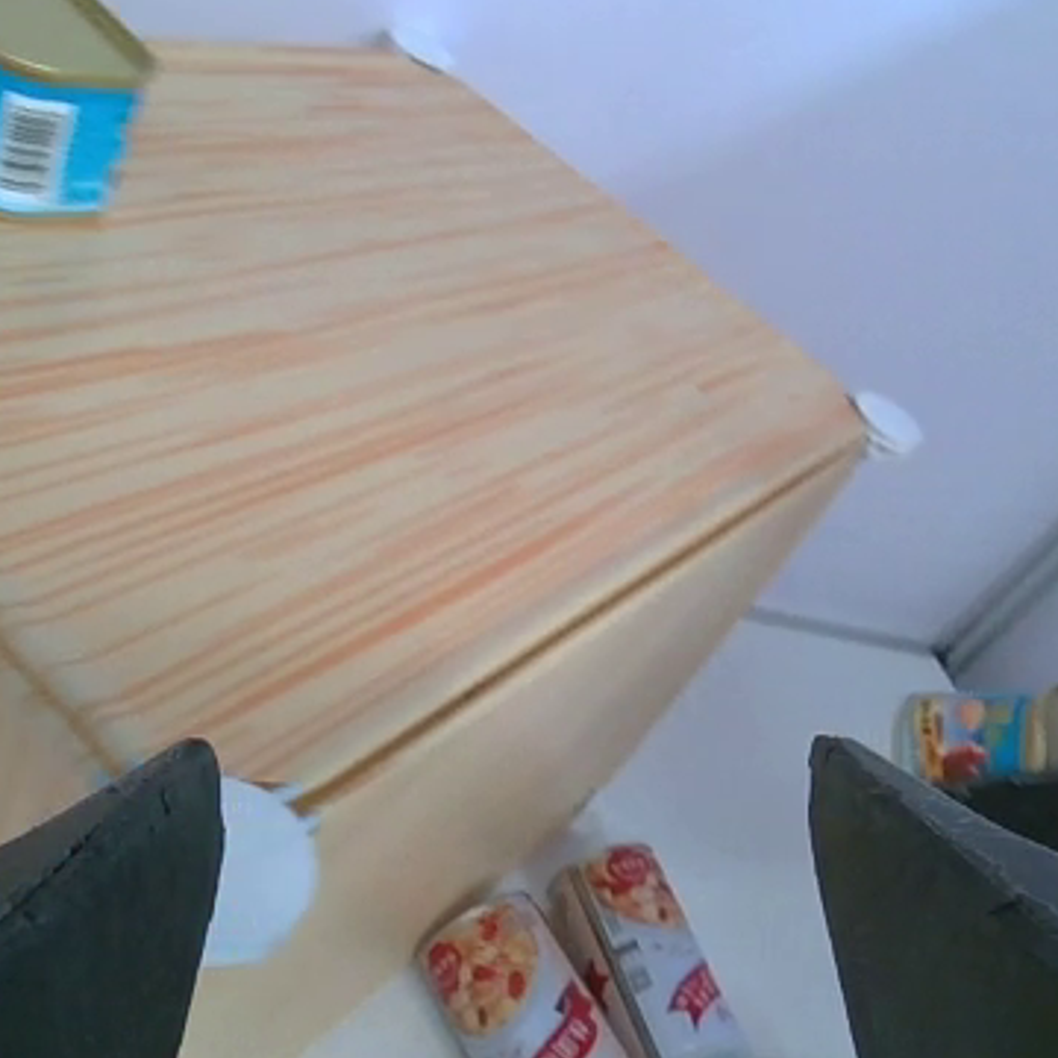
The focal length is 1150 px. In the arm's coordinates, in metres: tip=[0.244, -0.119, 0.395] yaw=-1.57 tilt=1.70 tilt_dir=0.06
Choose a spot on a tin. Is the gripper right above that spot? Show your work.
Tin: pixel (542, 1047)
Going straight down, the gripper lands at: (312, 1050)
Gap right in the image ≈ 0.170 m
Gap up in the image ≈ 0.158 m
Image right, in the arm's axes = (cos(yaw), sin(yaw)) = (cos(-1.57), sin(-1.57)) = (0.001, -1.000)
Image up, in the arm's axes = (-sin(yaw), cos(yaw)) = (1.000, 0.001)
Move = gap right · image right + gap up · image up = 0.170 · (0.001, -1.000) + 0.158 · (1.000, 0.001) = (0.158, -0.170) m
Goal = tip + move = (0.244, -0.119) + (0.158, -0.170) = (0.402, -0.289) m
Distance to move = √(0.158² + (-0.170)²) = 0.232 m
Lined up (within 0.02 m)? 0.232 ≥ 0.02, so no
